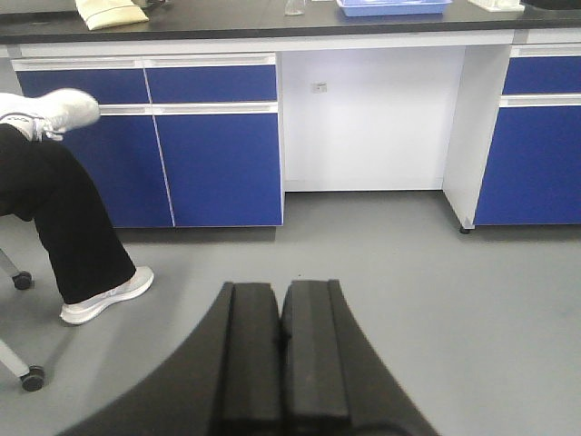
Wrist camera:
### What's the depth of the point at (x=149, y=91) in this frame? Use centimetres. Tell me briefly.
About 136.1 cm from the camera.

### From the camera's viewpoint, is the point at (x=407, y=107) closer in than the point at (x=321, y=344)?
No

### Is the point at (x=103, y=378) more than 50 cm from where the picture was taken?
Yes

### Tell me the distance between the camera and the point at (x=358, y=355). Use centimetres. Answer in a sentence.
The depth is 8.5 cm.

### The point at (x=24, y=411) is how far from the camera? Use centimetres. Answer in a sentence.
It's roughly 108.1 cm from the lens.

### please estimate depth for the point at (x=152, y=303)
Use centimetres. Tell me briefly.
Around 137.8 cm.

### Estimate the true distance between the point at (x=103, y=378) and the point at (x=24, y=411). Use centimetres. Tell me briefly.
Around 18.7 cm, point to point.

